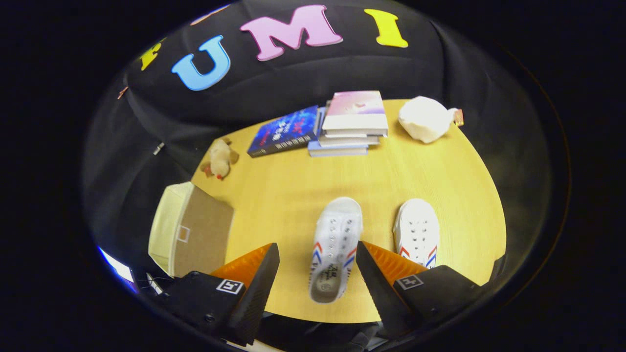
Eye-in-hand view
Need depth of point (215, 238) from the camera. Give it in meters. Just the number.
0.331
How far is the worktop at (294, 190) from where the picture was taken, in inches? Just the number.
16.0
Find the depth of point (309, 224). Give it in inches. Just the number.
13.4
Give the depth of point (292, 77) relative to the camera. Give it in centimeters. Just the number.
54.2
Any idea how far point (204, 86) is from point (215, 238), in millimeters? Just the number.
791
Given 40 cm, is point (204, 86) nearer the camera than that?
No.
